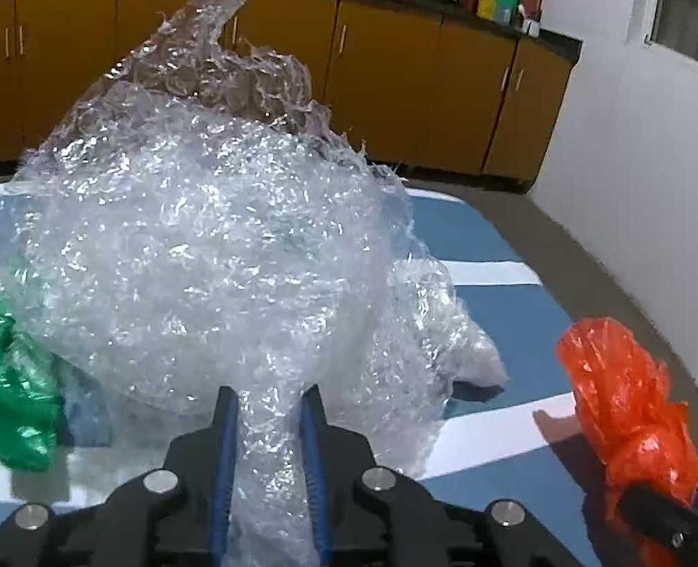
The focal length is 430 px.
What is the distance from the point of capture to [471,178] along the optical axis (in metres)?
1.965

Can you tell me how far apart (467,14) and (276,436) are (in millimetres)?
1769

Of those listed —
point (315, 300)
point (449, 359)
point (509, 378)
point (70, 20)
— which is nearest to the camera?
point (315, 300)

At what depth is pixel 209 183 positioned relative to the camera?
13.0 cm

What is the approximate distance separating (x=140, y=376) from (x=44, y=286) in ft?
0.144

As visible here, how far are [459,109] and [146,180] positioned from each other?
177.0 centimetres

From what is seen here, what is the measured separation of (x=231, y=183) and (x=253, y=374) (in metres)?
0.062

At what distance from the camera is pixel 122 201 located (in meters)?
0.121

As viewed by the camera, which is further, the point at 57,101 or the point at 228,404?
the point at 57,101

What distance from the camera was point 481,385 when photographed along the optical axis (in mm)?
212

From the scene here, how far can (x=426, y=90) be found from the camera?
5.148 ft

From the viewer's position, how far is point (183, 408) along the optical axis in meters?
0.111

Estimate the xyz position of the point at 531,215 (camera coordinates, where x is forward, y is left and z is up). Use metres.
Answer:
(1.871, -0.873, 0.317)

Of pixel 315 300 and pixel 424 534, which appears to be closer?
pixel 424 534

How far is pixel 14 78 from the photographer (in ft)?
3.330

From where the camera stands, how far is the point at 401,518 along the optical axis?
0.219 feet

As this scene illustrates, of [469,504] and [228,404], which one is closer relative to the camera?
[228,404]

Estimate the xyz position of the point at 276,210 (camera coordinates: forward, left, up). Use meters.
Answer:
(0.132, 0.023, 0.023)

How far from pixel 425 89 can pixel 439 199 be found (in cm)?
136.0

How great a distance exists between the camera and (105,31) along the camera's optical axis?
1.065 metres

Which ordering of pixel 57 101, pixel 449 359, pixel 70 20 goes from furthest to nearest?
pixel 57 101 > pixel 70 20 > pixel 449 359

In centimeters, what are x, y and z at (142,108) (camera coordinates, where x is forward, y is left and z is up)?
(13.1, 7.2, 6.5)

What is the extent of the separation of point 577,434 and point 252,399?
0.193 m
